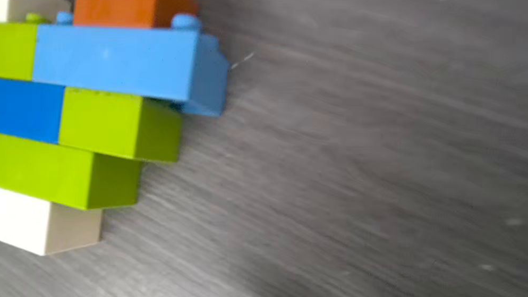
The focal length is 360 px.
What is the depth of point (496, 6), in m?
0.105
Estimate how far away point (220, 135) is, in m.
0.137
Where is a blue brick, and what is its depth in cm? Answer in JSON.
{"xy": [9, 107], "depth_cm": 13.1}
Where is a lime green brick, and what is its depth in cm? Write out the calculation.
Location: (84, 180)
Endpoints: (45, 199), (56, 144)
Apparent size = sqrt((56 - 45)^2 + (199 - 144)^2) = 56 px
True size: about 1.9 cm
Distance from the camera = focal length * true size / apparent size = 360 * 1.9 / 56 = 12.2 cm
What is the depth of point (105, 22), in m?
0.116
